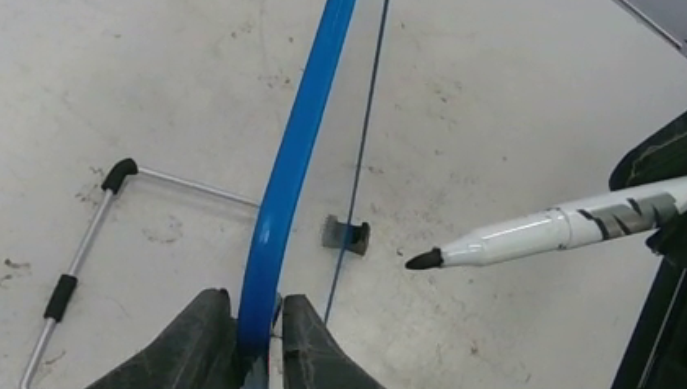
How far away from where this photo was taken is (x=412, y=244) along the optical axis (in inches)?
19.62

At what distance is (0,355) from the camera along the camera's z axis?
0.36m

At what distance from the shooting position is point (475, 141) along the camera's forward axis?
0.57 m

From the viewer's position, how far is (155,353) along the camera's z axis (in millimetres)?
102

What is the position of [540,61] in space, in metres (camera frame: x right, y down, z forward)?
(0.173, -0.117, 0.646)

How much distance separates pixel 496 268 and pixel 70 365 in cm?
30.0

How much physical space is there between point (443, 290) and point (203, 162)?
185 millimetres

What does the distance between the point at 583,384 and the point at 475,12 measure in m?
0.33

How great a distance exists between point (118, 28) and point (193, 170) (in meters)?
0.12

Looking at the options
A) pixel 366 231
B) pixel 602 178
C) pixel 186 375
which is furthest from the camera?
pixel 602 178

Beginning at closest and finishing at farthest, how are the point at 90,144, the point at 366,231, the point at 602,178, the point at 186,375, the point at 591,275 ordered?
the point at 186,375 → the point at 90,144 → the point at 366,231 → the point at 591,275 → the point at 602,178

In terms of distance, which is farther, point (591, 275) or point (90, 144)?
point (591, 275)

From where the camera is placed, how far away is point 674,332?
1.794 ft

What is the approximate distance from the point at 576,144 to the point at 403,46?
0.549 ft

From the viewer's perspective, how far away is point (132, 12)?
50.3 cm

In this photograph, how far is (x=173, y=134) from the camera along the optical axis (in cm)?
46.7

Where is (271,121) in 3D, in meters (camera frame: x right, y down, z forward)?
(-0.052, -0.051, 0.503)

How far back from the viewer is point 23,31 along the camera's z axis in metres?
0.46

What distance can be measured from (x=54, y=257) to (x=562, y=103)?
439 millimetres

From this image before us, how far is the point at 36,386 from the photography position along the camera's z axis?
14.18 inches

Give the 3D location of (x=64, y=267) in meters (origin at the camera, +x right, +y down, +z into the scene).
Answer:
(-0.162, 0.042, 0.396)

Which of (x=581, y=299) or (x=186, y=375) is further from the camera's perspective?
(x=581, y=299)

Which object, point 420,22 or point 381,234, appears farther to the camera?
point 420,22
